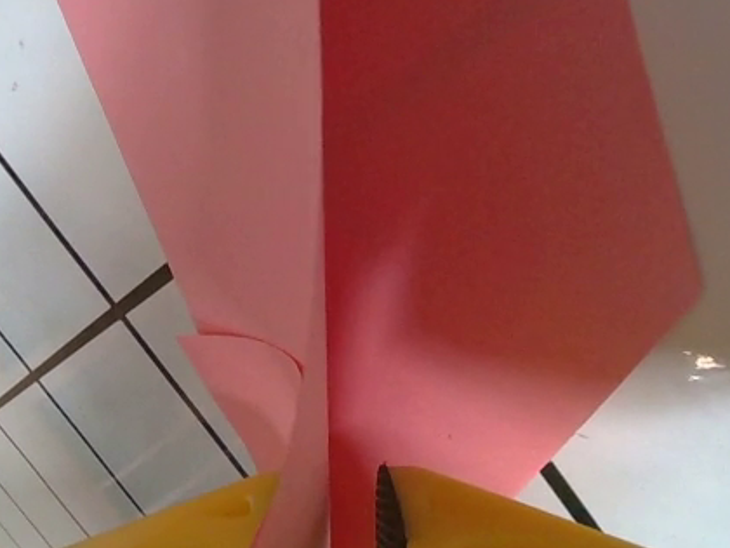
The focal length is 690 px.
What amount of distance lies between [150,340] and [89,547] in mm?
116

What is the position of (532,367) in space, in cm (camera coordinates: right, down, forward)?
(2.4, 1.3, 10.1)

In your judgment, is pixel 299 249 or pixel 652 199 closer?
pixel 652 199

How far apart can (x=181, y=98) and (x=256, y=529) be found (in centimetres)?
7.5

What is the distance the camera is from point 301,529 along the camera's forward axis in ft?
0.251

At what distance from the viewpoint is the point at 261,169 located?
114mm

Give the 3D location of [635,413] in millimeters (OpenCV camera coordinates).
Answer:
(39, 20, 102)

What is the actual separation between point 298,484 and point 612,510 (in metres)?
0.060

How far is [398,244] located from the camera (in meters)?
0.099

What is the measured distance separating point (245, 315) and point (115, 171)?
0.044 m

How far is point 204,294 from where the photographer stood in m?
0.145

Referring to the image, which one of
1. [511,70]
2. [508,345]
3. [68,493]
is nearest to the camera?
[511,70]

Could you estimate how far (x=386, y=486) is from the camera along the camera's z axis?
0.275 feet

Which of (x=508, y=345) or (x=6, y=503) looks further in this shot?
(x=6, y=503)

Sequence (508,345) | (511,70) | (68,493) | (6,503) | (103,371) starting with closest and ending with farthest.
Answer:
(511,70), (508,345), (103,371), (68,493), (6,503)

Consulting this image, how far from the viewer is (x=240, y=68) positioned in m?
0.104

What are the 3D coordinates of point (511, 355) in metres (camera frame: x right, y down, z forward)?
(0.021, 0.012, 0.101)

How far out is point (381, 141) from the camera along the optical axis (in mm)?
93

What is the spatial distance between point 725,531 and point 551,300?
1.77 inches

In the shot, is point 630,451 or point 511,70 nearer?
point 511,70

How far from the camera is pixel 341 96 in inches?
3.66

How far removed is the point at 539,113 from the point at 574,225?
0.049ft

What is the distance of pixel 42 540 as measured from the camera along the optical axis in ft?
1.393
